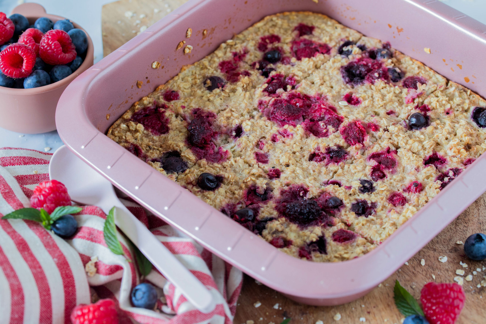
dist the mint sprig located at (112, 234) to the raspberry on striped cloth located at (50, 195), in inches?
1.8 in
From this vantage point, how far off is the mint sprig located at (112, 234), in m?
0.391 m
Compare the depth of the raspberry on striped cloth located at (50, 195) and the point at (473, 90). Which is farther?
The point at (473, 90)
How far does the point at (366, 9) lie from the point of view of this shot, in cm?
51.4 cm
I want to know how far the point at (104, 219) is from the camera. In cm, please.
40.5 cm
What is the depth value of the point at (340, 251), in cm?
39.1 cm
